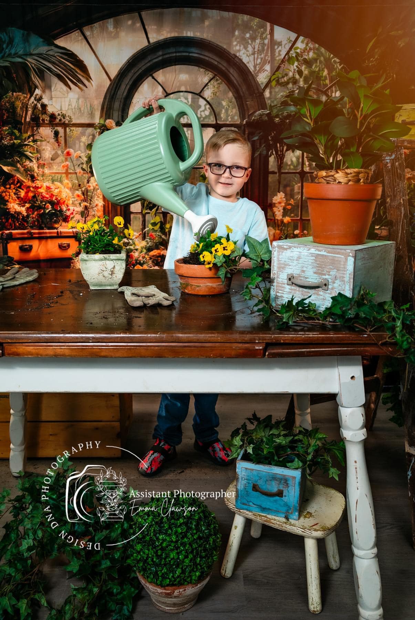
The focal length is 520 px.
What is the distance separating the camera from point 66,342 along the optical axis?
104cm

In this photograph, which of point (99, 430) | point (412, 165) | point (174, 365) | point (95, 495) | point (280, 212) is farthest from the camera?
point (280, 212)

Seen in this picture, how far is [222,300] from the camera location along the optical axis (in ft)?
4.57

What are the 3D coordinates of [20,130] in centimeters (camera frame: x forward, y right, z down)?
(294, -107, -103)

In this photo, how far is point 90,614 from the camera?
4.07 ft

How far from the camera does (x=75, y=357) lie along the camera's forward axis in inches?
43.5

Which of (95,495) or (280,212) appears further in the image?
(280,212)

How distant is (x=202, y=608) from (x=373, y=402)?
1.24m

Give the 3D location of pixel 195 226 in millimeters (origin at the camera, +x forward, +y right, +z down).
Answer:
(1407, -34, -227)

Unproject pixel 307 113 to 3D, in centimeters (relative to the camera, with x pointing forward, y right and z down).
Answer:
(118, 23, -45)

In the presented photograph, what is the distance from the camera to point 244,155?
1910mm

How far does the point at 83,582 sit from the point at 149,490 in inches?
19.3

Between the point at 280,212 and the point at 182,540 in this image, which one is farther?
the point at 280,212

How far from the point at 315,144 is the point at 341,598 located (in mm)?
1145

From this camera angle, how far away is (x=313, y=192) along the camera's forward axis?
3.93 feet

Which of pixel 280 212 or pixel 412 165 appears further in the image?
pixel 280 212

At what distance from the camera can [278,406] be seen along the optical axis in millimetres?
2607

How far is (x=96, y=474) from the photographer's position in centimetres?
186

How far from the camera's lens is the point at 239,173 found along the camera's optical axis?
6.36 feet

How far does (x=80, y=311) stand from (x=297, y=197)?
2.14 metres

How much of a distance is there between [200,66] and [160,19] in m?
0.32

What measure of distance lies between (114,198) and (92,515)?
2.96 ft

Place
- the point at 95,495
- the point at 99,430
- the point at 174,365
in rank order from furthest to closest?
the point at 99,430 > the point at 95,495 > the point at 174,365
